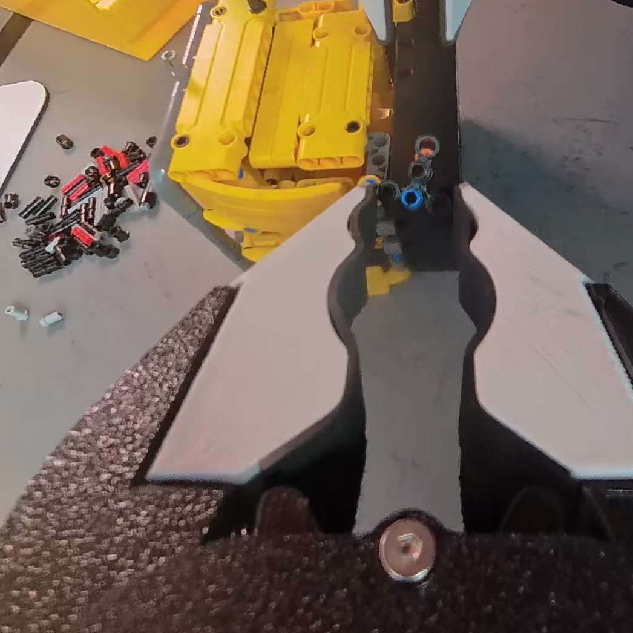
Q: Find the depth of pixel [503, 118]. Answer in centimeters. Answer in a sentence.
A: The camera sees pixel [503, 118] at a depth of 23.1 centimeters.
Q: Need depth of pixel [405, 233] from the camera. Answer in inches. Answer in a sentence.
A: The camera sees pixel [405, 233] at a depth of 6.1 inches.
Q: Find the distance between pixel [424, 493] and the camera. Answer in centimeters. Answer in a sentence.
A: The camera is separated from pixel [424, 493] by 19.2 centimeters.
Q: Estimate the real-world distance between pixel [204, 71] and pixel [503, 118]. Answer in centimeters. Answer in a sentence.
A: A straight line from pixel [204, 71] to pixel [503, 118] would be 14.9 centimeters long.
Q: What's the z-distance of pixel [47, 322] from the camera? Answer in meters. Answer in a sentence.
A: Pixel [47, 322] has a depth from the camera of 0.298 meters.
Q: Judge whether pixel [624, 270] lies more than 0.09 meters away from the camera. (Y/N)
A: Y.
